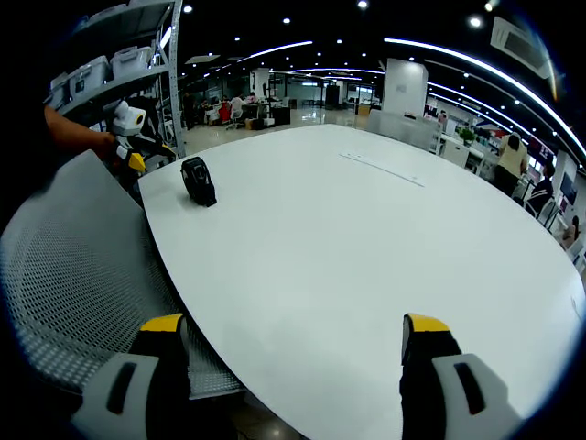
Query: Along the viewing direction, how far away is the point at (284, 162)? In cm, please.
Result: About 53.5 cm.
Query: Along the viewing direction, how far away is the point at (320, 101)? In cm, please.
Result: About 529.2 cm.
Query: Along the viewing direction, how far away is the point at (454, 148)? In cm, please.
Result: About 191.0 cm.
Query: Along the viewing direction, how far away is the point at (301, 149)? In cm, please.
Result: About 63.6 cm.
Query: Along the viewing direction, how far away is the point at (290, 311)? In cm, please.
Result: About 19.7 cm.
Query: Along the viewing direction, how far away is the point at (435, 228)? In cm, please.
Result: About 31.3 cm.
